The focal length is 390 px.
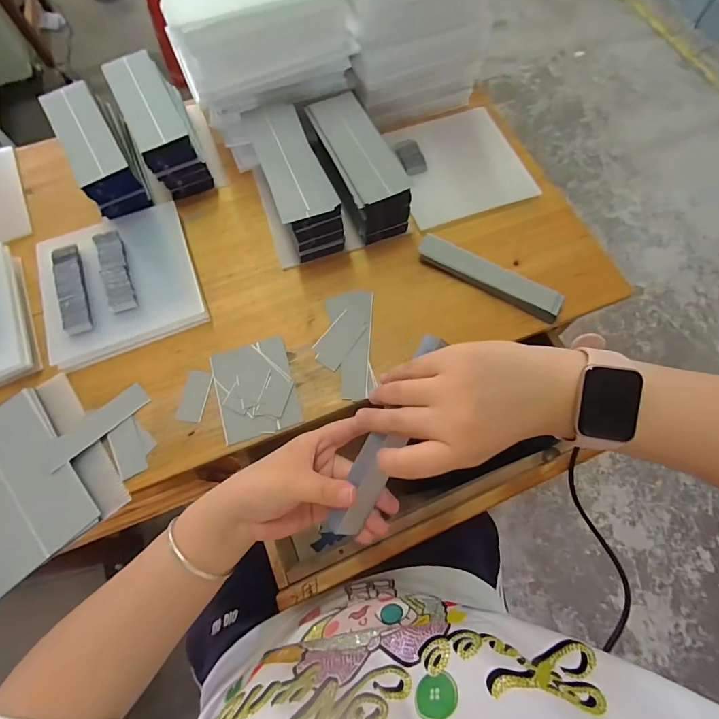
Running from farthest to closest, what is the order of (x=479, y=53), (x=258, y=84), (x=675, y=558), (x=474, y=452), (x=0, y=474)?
(x=675, y=558) → (x=479, y=53) → (x=258, y=84) → (x=0, y=474) → (x=474, y=452)

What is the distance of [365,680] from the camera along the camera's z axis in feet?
0.773

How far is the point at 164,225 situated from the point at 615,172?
68.03 inches

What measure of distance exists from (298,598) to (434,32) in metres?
0.630

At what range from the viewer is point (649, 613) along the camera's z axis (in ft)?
3.271

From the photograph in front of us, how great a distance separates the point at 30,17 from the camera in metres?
1.846

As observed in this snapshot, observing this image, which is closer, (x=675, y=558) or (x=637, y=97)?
(x=675, y=558)

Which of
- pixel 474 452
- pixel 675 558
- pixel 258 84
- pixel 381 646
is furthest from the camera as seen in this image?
pixel 675 558

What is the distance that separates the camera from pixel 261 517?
0.954ft

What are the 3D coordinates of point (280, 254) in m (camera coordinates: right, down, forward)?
(-0.092, -0.124, 0.454)

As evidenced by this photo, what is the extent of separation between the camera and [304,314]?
42.7 centimetres

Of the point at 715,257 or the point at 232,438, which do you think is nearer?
the point at 232,438

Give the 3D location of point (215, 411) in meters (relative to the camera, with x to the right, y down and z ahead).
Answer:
(-0.144, 0.052, 0.390)

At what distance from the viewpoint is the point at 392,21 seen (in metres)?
0.403

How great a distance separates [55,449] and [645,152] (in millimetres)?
2178

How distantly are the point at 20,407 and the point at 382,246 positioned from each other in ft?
1.333

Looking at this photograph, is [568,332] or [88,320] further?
[568,332]

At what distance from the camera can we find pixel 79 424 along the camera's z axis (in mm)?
381

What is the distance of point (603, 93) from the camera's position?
1.603 m

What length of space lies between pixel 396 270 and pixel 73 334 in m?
0.343

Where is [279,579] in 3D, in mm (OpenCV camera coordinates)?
(-84, 230, 413)

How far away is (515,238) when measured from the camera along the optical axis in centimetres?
45.5

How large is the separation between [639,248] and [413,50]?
1335 millimetres
